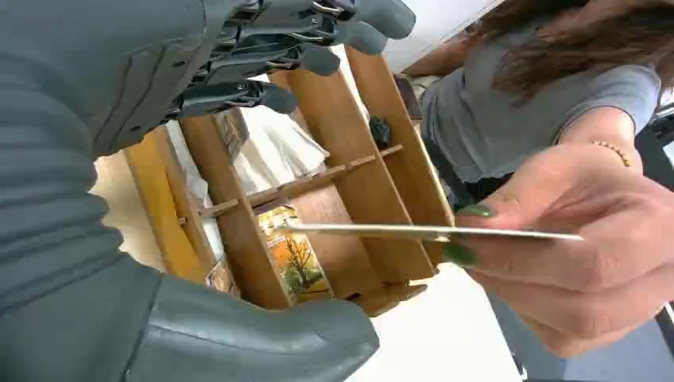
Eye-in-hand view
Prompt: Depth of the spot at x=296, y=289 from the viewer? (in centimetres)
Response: It's 31.0 centimetres away.

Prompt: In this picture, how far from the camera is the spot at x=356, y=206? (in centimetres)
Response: The spot at x=356, y=206 sits about 37.2 centimetres away.

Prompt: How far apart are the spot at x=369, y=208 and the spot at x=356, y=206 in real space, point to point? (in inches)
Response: approx 0.7 inches

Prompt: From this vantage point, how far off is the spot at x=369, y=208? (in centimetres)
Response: That's 36.2 centimetres.

